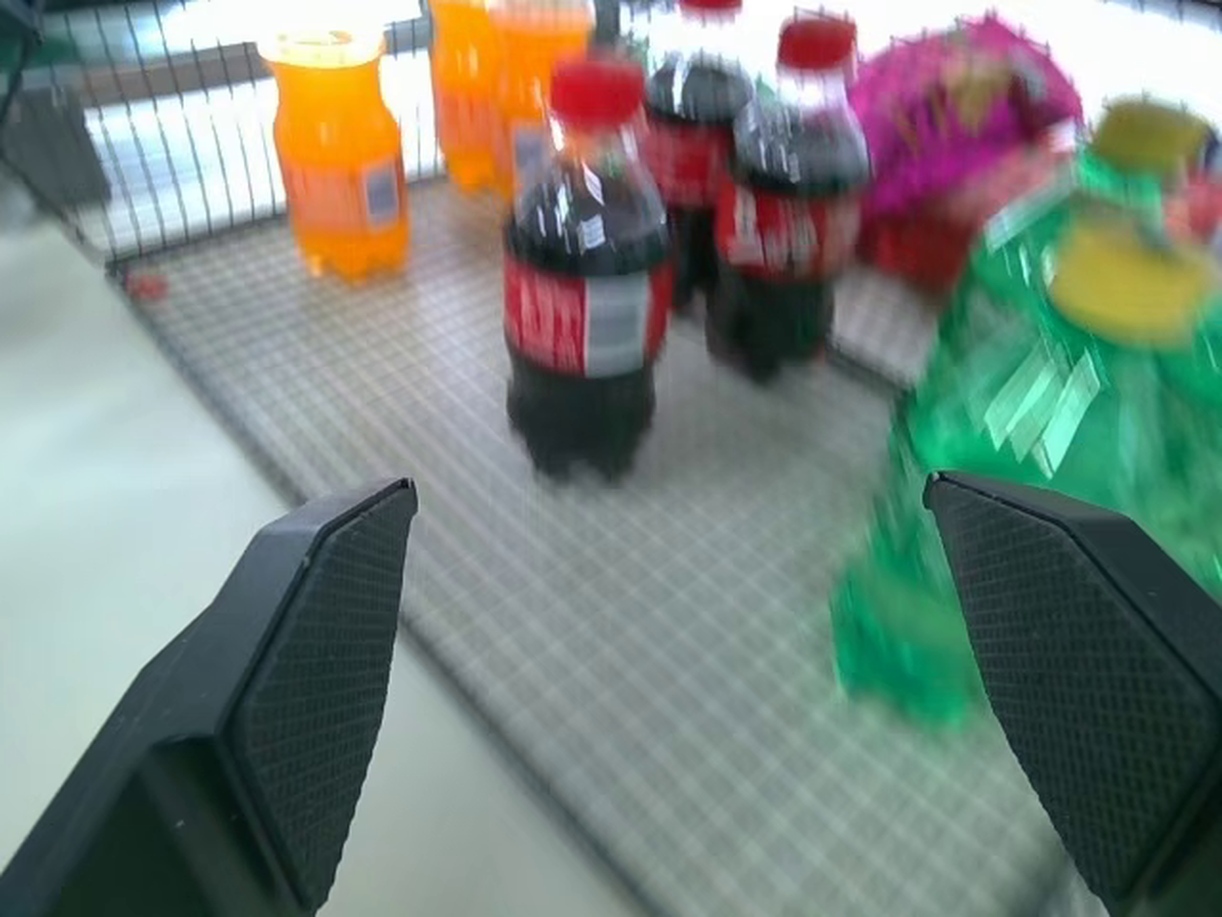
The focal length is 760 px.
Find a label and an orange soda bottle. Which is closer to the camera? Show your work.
Label: pixel (600, 325), depth ≈ 27.8 cm
Orange soda bottle: pixel (337, 132), depth ≈ 36.3 cm
Depths: 27.8 < 36.3
Closer to the camera: label
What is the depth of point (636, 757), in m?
0.24
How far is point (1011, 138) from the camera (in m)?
0.45
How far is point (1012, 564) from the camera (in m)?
0.08
